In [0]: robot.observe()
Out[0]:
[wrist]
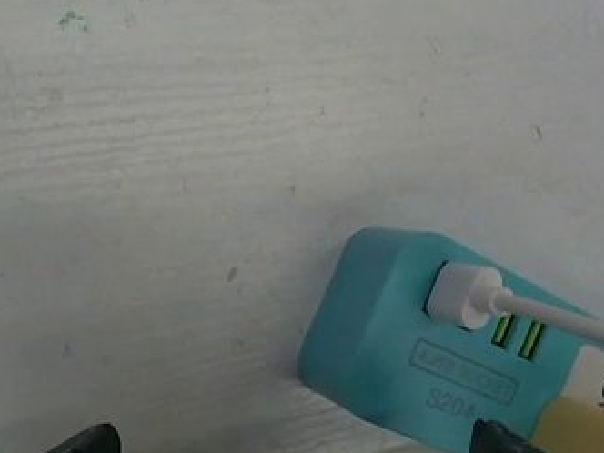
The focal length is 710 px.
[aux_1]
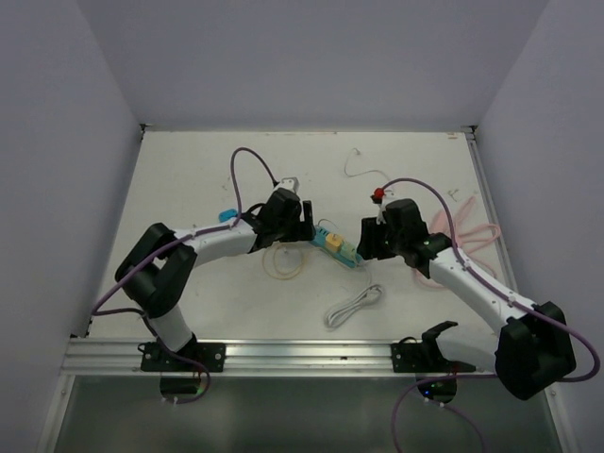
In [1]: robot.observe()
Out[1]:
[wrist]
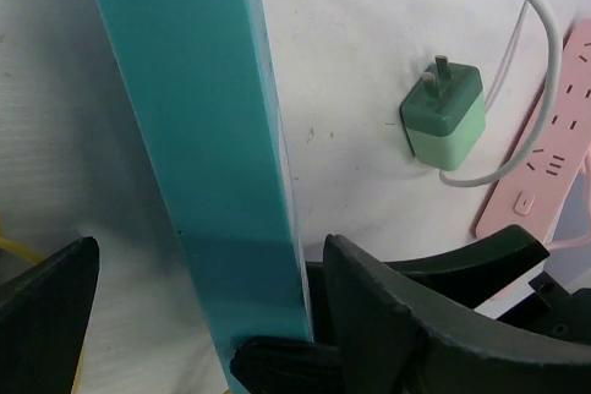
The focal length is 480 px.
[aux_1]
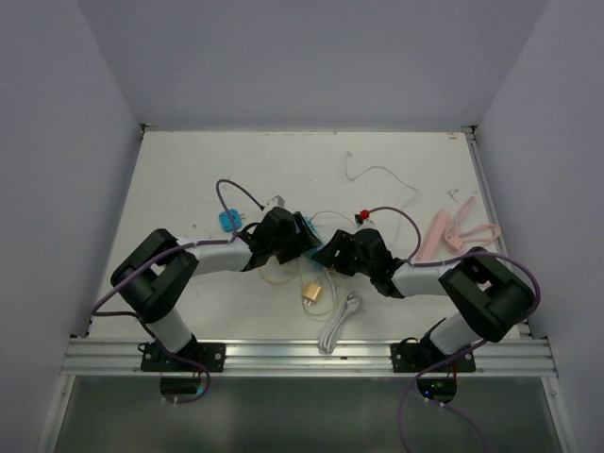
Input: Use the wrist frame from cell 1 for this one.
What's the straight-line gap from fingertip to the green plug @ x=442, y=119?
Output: That's about 14.7 centimetres.
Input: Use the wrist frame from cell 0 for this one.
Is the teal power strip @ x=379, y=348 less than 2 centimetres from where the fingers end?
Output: No
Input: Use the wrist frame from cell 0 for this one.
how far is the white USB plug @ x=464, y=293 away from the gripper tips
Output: Approximately 4.8 centimetres.
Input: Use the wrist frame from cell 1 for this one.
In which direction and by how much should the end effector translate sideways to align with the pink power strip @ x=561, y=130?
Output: I'd say 25.6 centimetres to the right.
